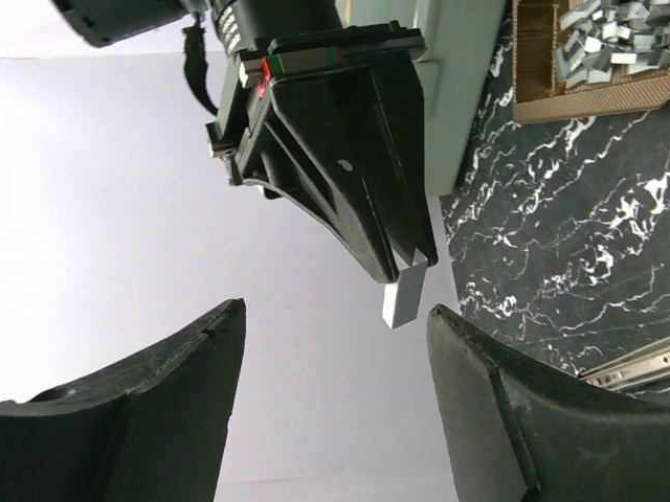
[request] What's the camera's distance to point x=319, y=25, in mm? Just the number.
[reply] 196
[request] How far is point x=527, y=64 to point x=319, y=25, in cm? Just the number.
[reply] 33.9
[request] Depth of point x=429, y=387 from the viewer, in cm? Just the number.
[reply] 75.5
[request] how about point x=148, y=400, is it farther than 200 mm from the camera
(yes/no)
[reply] No
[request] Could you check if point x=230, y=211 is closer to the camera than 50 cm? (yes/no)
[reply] No
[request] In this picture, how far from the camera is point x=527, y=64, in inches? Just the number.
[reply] 17.9
